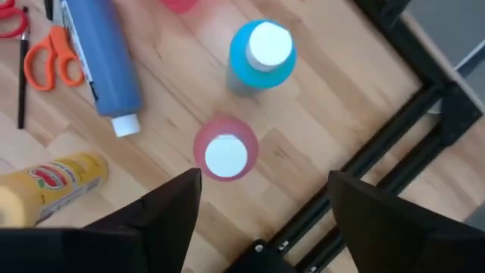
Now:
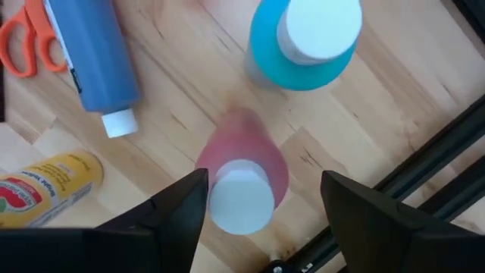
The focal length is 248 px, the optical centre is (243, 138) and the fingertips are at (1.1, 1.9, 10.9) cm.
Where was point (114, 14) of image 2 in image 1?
[124, 40]
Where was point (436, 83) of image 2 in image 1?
[372, 89]
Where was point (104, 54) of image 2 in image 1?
[117, 70]
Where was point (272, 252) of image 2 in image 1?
[254, 235]
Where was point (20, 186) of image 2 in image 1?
[51, 171]
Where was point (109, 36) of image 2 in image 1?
[121, 56]
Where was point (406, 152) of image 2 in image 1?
[357, 145]
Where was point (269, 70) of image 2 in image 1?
[242, 77]
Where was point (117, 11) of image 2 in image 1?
[124, 38]
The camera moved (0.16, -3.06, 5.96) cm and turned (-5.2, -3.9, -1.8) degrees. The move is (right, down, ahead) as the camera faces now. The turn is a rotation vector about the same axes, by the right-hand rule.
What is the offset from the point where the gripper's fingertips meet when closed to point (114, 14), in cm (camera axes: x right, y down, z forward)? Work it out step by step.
In image 1: (124, 40)
Lens distortion: small
Corrected for the turn = (124, 40) rotated by (5.2, 3.9, 1.8) degrees = (143, 13)
Disparity in x = 143 - 114 = 29 px
Pixels from centre = 143 - 243 = -100 px
Depth = (focal length * move right - pixels from centre * move ahead) / disparity = (248 * 0.16 - (-100) * 5.96) / 29 = (39.68 - (-596)) / 29 = 635.68 / 29 = 21.9 cm
Right of the camera ≈ -11.6 cm
Down from the camera ≈ -11.1 cm
Offset = (right, down, depth) - fingertips = (-11.6, -11.1, 21.9) - (1.1, 1.9, 10.9) = (-12.7, -13.0, 11.0) cm
Between the fingers? no
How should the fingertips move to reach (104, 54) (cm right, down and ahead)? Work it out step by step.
In image 1: (117, 70)
Lens distortion: small
Corrected for the turn = (117, 70) rotated by (5.2, 3.9, 1.8) degrees = (137, 44)
Disparity in x = 137 - 104 = 33 px
Pixels from centre = 137 - 243 = -106 px
Depth = (focal length * move right - pixels from centre * move ahead) / disparity = (248 * 0.16 - (-106) * 5.96) / 33 = (39.68 - (-631.76)) / 33 = 671.44 / 33 = 20.3 cm
Right of the camera = (x - centre x) * depth / focal length = (104 - 243) * 20.3 / 248 = -11.4 cm
Down from the camera = (y - centre y) * depth / focal length = (54 - 138) * 20.3 / 248 = -6.9 cm
Offset = (right, down, depth) - fingertips = (-11.4, -6.9, 20.3) - (1.1, 1.9, 10.9) = (-12.5, -8.8, 9.4) cm
Between the fingers? no
